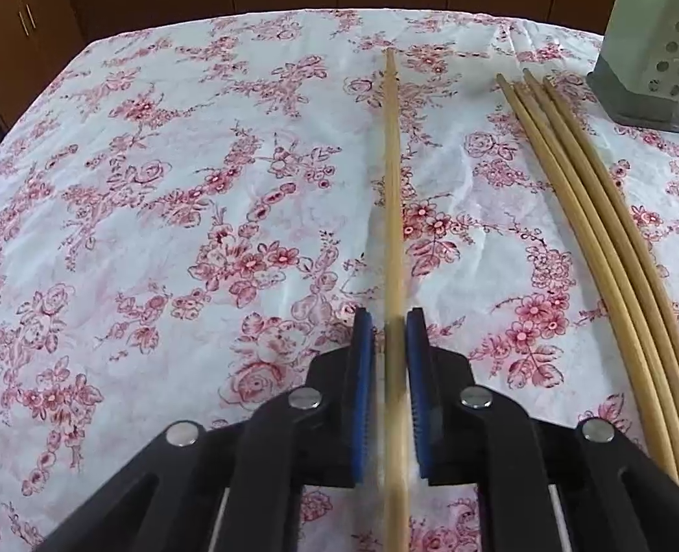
<question>Which is more close to camera, the spot at pixel (437, 443) or the spot at pixel (651, 56)? Answer in a sentence.</question>
<answer>Pretty sure it's the spot at pixel (437, 443).</answer>
<question>Please estimate how far the spot at pixel (543, 150) lies from the spot at pixel (650, 384). Tell me briefly.</question>
<answer>Around 12.1 cm.</answer>
<question>In this picture, how far from the camera is the spot at pixel (543, 150)? Answer in a sentence.</question>
<answer>I'd estimate 16.8 cm.</answer>
<question>Determine whether the spot at pixel (609, 76) is located at a distance greater than 30 cm from the camera.</question>
<answer>No.</answer>
<question>How far is the spot at pixel (262, 302) from where the picture was taken? Answer in a sentence.</question>
<answer>The spot at pixel (262, 302) sits about 14.1 cm away.</answer>
<question>How far off is the spot at pixel (432, 495) from whoever took this picture? Tell me briefly.</question>
<answer>Roughly 10.3 cm from the viewpoint.</answer>
